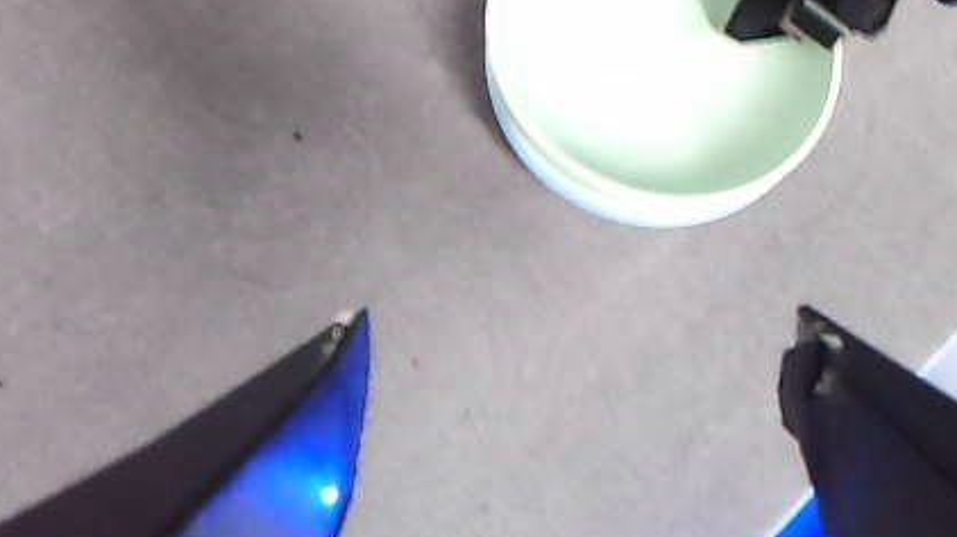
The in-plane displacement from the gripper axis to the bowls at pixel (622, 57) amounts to 2 centimeters right and 5 centimeters down.
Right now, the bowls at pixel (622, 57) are 32 centimeters from the gripper tips.
